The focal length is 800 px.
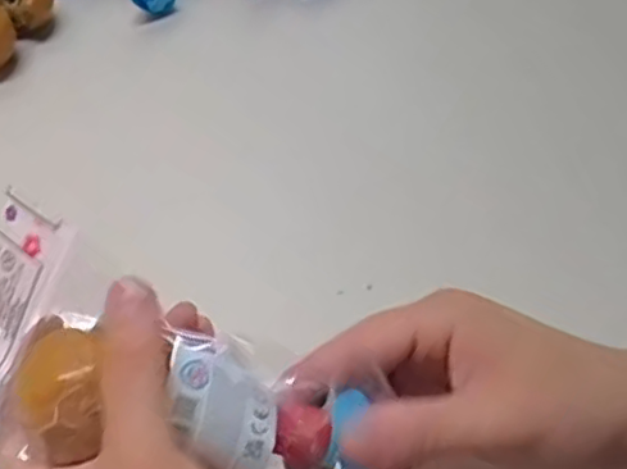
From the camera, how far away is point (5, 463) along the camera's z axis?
10.20 inches

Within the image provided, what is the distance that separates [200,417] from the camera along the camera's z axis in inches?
10.09

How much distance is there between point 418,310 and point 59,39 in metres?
0.375

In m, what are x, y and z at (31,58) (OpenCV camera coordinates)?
(-0.199, -0.125, 0.550)

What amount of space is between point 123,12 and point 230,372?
0.387m

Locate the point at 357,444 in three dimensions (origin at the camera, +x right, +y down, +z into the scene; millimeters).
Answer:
(14, 70, 269)

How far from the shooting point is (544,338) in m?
0.307

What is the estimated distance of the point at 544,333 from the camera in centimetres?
30.8

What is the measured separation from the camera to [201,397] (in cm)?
25.9

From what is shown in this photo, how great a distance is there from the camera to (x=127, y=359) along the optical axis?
24.0cm

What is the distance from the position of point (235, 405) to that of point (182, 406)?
18 millimetres

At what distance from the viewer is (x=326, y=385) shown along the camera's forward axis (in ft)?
0.963

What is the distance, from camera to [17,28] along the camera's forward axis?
535 mm

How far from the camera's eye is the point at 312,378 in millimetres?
294

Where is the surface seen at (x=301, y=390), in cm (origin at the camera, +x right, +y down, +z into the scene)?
(-0.5, 5.7, 29.2)
